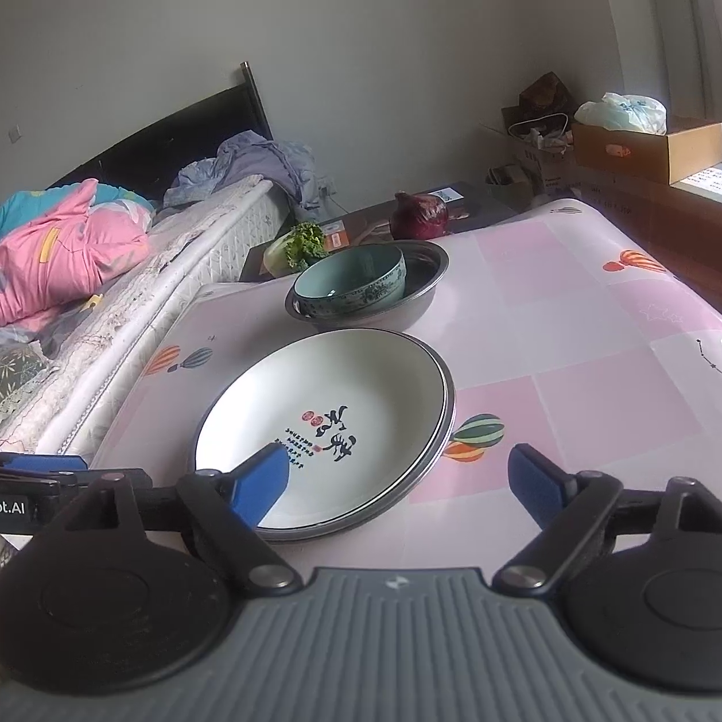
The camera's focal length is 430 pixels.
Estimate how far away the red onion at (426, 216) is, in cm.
69.9
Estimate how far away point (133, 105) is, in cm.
156.0
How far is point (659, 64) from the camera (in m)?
1.019
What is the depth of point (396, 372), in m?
0.321
